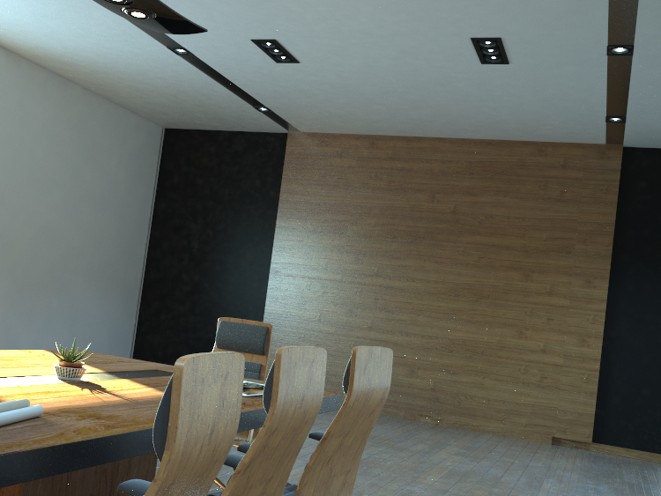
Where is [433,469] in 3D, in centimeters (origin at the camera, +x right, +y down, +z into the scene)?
(90, 193, 682)

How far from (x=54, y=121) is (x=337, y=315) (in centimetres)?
442

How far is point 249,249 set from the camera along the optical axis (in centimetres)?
1120

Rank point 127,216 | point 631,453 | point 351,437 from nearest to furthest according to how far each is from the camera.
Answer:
1. point 351,437
2. point 631,453
3. point 127,216

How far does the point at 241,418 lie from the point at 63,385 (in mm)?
763

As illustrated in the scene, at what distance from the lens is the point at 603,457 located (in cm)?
898

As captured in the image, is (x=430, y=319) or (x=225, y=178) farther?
(x=225, y=178)

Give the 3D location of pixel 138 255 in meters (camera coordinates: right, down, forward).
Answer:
(-2.87, 0.11, 11.59)

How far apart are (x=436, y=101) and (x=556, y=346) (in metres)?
3.34

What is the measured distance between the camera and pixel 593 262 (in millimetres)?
9577

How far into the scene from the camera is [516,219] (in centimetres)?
994

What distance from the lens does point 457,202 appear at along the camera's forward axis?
10.2 meters

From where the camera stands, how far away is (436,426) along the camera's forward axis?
9739mm

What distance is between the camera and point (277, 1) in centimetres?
644

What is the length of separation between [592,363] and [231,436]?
8432 mm

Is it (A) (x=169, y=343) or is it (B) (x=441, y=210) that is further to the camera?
(A) (x=169, y=343)

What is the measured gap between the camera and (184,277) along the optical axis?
11485 millimetres

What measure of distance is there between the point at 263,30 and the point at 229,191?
4.50 m

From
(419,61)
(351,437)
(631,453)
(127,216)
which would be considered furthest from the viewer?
(127,216)

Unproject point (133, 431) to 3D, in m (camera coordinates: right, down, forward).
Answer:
(-0.61, 0.57, 2.38)

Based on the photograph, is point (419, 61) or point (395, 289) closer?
point (419, 61)

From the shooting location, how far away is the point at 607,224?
9583 millimetres

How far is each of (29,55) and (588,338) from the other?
24.1 ft
